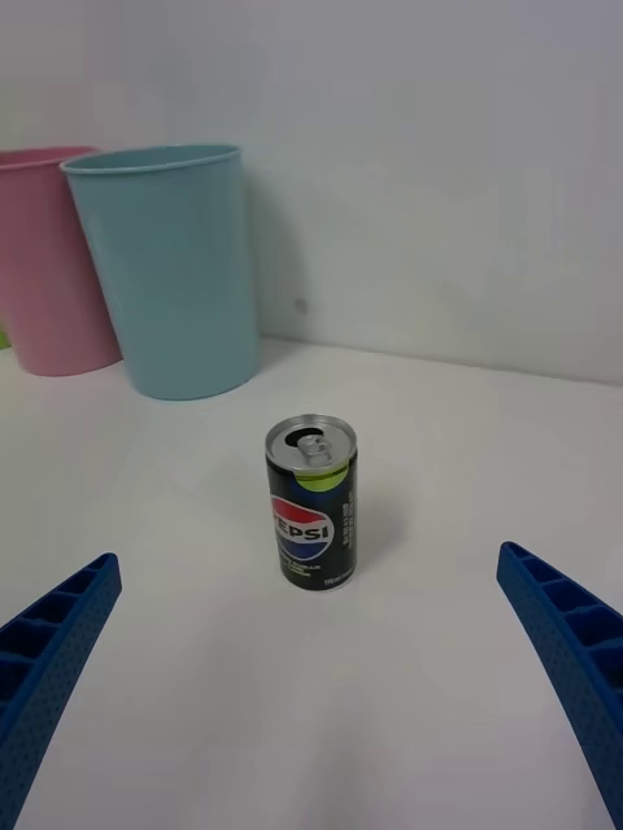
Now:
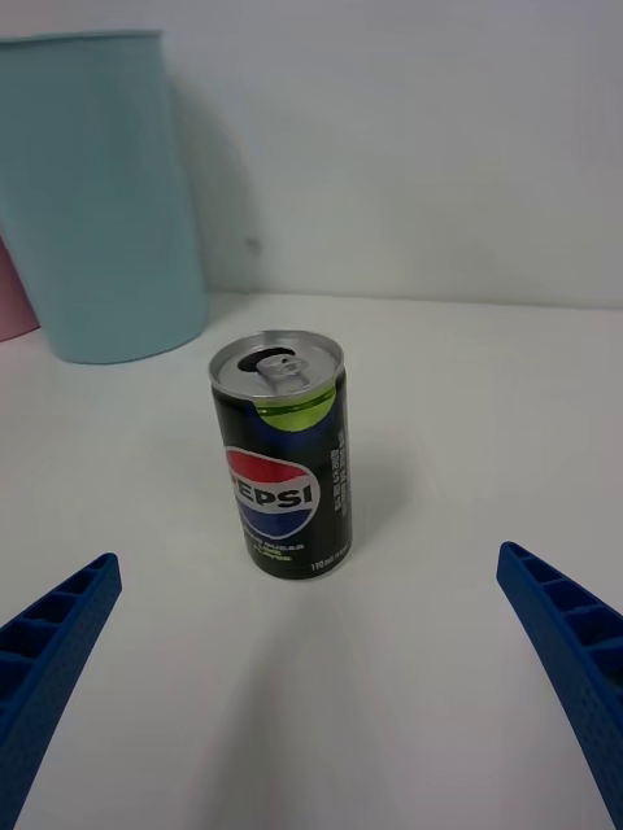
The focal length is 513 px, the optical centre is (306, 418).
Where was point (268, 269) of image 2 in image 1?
[311, 324]
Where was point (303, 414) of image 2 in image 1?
[326, 481]
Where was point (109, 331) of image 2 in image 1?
[180, 375]
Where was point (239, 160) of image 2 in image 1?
[295, 236]
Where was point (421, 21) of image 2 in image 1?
[449, 148]
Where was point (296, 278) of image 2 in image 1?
[335, 333]
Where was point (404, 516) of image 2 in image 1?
[397, 551]
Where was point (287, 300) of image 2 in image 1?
[326, 352]
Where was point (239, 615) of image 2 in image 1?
[271, 611]
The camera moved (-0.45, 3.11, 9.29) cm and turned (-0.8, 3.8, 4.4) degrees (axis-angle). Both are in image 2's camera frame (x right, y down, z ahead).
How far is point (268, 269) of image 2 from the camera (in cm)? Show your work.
Match in image 1: (311, 324)
Lens distortion: small
Corrected for the turn = (311, 324) rotated by (0.8, -3.8, -4.4) degrees = (269, 318)
Parallax in y = 318 - 269 = 49 px
Pixels from centre = 318 - 418 = -100 px
Depth = (focal length * move down - pixels from centre * move ahead) / parallax = (513 * 3.11 - (-100) * 9.29) / 49 = (1595.43 - (-929)) / 49 = 2524.43 / 49 = 51.5 cm
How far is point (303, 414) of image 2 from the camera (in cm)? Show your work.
Match in image 1: (326, 481)
Lens distortion: small
Corrected for the turn = (326, 481) rotated by (0.8, -3.8, -4.4) degrees = (296, 473)
Parallax in y = 473 - 414 = 59 px
Pixels from centre = 473 - 418 = 55 px
Depth = (focal length * move down - pixels from centre * move ahead) / parallax = (513 * 3.11 - 55 * 9.29) / 59 = (1595.43 - 510.95) / 59 = 1084.48 / 59 = 18.4 cm
